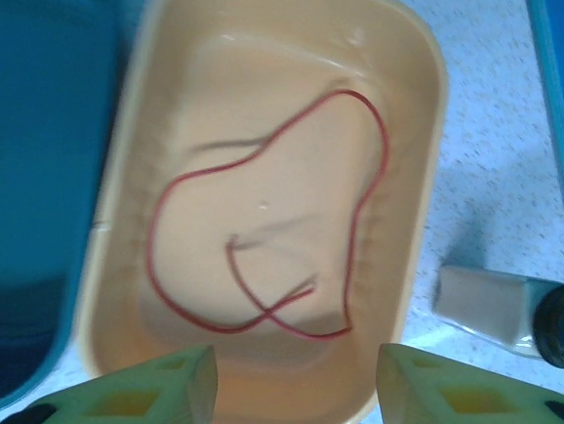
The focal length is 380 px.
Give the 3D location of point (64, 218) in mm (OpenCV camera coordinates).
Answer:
(-133, 4, 237)

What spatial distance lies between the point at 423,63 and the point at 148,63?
0.149 m

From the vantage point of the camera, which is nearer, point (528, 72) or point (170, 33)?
point (170, 33)

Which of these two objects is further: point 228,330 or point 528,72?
point 528,72

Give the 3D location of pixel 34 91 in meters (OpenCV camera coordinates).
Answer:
(-0.150, -0.073, 0.236)

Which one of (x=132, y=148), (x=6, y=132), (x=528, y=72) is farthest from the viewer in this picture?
(x=528, y=72)

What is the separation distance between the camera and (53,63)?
9.36 inches

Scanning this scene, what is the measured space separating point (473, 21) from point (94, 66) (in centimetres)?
27.3

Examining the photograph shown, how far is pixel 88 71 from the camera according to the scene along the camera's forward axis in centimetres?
24.0

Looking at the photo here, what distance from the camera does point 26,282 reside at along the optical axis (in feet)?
0.760

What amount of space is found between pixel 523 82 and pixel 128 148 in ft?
0.965

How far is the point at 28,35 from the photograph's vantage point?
235 millimetres

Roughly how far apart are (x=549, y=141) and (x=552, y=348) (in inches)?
7.47

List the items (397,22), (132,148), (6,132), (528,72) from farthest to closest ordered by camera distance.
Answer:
(528,72) → (6,132) → (397,22) → (132,148)

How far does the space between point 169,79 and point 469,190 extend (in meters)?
0.225

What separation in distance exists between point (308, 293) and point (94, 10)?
8.82 inches

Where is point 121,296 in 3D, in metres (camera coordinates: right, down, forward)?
(-0.092, 0.049, 0.221)

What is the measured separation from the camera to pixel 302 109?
0.261 m

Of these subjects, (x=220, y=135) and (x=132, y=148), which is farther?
(x=220, y=135)

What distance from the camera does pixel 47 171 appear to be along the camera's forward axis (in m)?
0.236

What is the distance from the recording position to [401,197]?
228mm

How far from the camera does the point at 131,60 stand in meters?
0.242

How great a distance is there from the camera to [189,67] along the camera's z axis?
9.63 inches
